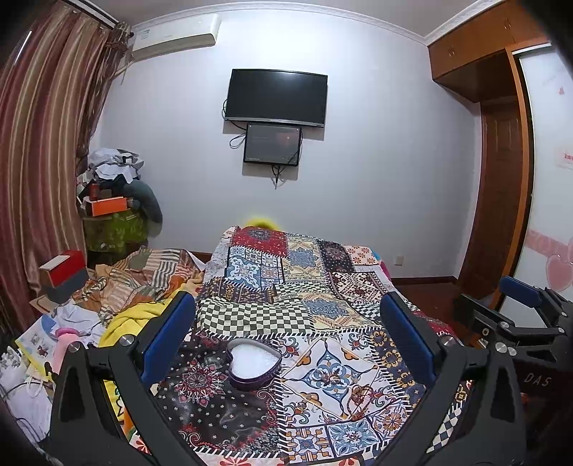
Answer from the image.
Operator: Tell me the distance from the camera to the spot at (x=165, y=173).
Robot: It's 1.55 metres away.
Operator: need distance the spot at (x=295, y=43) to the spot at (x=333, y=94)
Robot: 0.56 metres or so.
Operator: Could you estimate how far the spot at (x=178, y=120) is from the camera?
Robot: Depth: 1.45 metres.
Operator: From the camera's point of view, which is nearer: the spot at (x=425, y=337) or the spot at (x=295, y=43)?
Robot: The spot at (x=425, y=337) is the nearer one.
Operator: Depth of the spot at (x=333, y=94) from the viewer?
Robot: That's 1.45 metres.
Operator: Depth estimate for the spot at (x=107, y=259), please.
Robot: It's 1.26 metres away.
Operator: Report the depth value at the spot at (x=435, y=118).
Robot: I'd estimate 1.50 metres.
